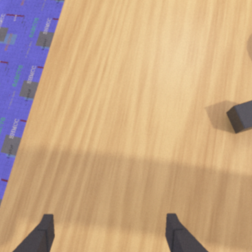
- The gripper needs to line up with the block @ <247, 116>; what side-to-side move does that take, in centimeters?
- right: 12.5 centimeters
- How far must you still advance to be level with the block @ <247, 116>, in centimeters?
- 7.4 centimeters
